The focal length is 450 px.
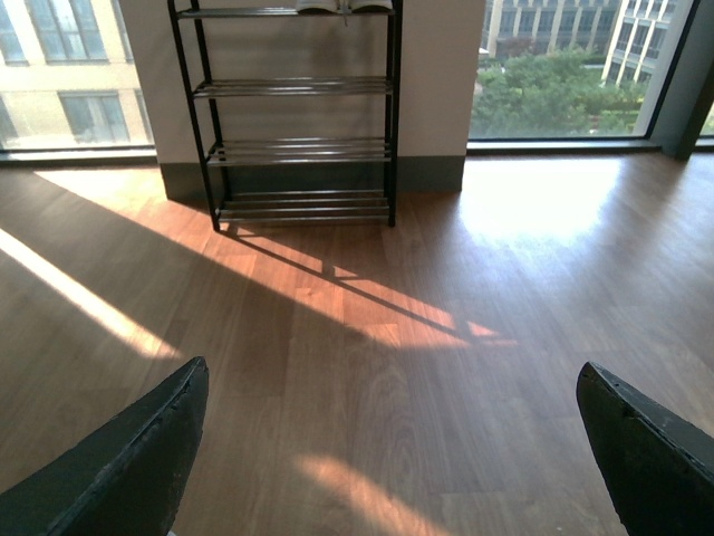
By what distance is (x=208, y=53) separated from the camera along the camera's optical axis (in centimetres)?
117.7

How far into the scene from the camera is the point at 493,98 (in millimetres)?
1663

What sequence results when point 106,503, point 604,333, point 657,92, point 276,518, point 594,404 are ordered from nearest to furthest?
point 106,503 < point 594,404 < point 276,518 < point 604,333 < point 657,92

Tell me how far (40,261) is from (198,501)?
855 mm

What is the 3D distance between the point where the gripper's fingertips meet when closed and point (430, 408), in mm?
669

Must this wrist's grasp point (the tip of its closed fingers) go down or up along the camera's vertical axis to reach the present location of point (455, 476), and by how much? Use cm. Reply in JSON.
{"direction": "down", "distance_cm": 26.7}

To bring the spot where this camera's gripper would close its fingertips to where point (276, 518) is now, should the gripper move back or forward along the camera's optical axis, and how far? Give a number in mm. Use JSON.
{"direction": "forward", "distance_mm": 483}

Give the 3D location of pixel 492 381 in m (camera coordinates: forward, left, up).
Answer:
(0.773, -0.236, -0.188)

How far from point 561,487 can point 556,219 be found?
90.6cm

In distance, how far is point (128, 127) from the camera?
155.8cm

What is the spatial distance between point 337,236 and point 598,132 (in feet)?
3.948

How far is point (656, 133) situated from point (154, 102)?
1.810 m

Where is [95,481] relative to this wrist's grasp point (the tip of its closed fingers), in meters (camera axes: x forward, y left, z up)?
(-0.037, 0.045, -0.007)

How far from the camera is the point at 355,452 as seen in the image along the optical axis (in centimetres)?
66.3

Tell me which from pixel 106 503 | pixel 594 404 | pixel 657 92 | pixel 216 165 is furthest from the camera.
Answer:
pixel 657 92

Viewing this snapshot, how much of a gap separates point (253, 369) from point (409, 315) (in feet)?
1.096

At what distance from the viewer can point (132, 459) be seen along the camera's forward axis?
70 millimetres

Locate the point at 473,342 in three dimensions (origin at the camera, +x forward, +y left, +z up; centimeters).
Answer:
(85.7, -22.4, -13.3)

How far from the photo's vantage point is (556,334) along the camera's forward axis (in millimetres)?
876

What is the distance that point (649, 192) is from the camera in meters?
1.496

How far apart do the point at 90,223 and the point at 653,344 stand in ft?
4.793

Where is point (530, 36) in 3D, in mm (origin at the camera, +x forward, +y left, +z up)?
(1551, -610, 835)

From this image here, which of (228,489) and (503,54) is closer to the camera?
(228,489)

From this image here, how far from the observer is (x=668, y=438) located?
74 mm

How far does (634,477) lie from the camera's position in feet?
0.266

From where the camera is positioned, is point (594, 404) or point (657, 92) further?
point (657, 92)
